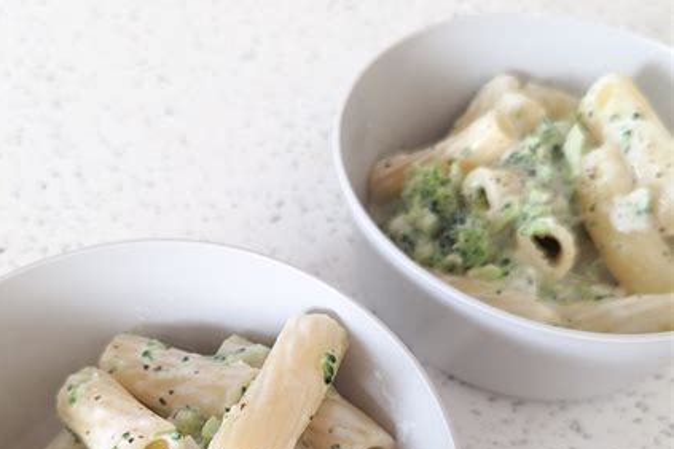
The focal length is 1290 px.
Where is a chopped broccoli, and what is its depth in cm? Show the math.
Position in the image: (440, 223)
Endpoints: (407, 177), (474, 266)
Apparent span = √((474 - 407)² + (266 - 177)²) = 111 px
Actual span ≈ 2.8 cm
Depth = focal length · actual span / apparent span = 1290 · 2.8 / 111 = 32.5 cm
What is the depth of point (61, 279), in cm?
28.6
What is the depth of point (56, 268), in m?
0.283
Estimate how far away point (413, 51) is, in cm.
35.0
